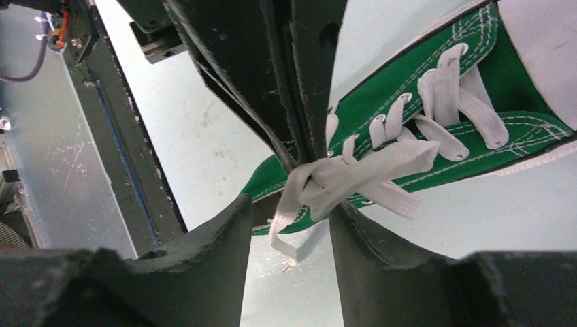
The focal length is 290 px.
How distant is the shoe from the gripper fingertips?
3.5in in a straight line.
